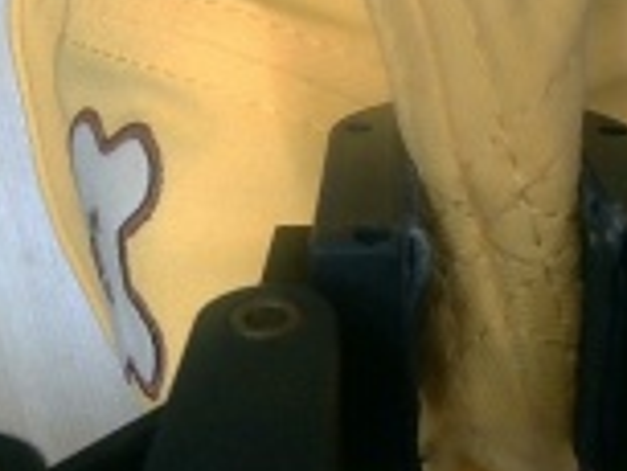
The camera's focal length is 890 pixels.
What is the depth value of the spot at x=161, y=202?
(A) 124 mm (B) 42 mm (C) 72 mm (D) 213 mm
(A) 124 mm

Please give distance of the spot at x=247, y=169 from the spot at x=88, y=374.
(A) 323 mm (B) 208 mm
(B) 208 mm

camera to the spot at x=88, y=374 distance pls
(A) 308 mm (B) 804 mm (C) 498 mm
(A) 308 mm

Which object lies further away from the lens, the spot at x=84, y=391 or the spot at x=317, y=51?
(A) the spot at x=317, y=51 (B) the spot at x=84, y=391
(B) the spot at x=84, y=391

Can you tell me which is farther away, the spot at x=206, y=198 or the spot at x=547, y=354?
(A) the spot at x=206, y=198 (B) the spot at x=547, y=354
(A) the spot at x=206, y=198

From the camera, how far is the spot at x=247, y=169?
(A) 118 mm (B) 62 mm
(A) 118 mm

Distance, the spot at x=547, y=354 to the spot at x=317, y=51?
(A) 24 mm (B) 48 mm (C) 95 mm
(B) 48 mm

